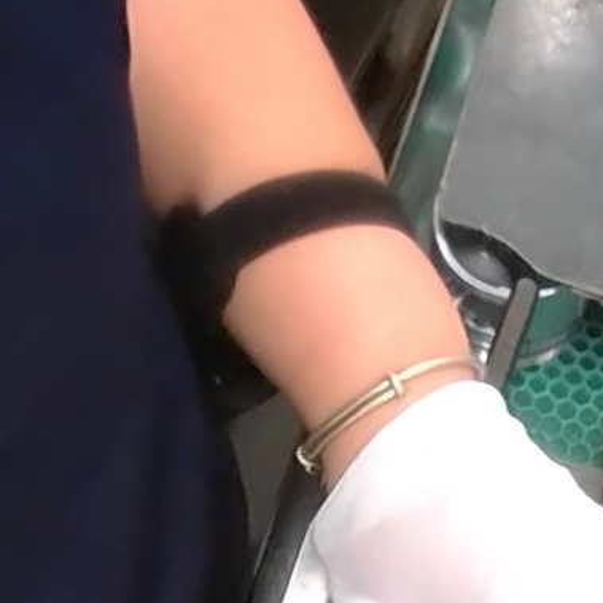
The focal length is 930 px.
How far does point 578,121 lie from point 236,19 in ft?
0.78

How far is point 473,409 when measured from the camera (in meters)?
0.28

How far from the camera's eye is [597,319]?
524mm

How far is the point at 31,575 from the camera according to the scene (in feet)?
0.76

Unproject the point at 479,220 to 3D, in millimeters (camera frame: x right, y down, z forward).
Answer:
(89, -40, 455)

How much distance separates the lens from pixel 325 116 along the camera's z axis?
31.4 cm

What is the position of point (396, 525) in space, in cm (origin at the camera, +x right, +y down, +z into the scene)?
(2.6, 6.0, 24.8)

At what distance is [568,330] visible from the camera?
51.9cm

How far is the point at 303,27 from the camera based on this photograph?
1.089 ft

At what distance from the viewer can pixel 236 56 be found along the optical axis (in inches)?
12.28

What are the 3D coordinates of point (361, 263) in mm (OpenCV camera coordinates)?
(20, -12, 293)

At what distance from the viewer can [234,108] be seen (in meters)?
0.31

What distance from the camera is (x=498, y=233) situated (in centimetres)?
44.9

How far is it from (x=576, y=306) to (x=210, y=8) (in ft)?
0.94
